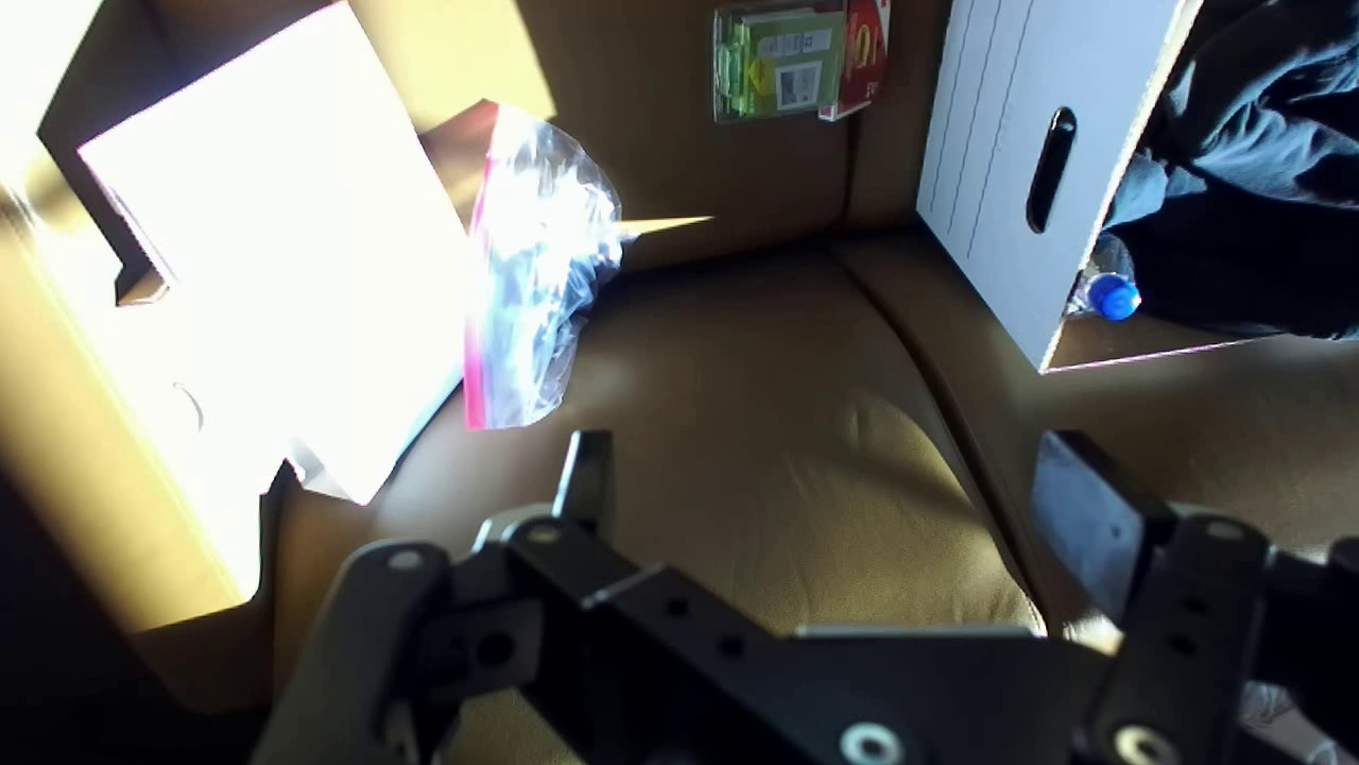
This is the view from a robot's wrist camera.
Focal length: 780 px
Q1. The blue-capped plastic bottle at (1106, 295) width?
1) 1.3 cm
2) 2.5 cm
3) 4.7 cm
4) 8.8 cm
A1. 3

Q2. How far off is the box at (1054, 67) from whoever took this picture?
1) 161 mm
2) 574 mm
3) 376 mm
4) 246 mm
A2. 2

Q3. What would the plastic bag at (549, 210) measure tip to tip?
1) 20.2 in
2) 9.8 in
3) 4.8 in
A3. 2

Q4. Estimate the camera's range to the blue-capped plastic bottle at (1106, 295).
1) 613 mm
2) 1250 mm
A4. 1

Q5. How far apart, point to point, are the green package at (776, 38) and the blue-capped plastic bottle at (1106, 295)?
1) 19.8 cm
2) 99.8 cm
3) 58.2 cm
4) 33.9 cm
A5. 4

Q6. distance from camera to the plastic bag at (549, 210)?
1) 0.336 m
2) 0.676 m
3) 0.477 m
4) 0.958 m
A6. 2

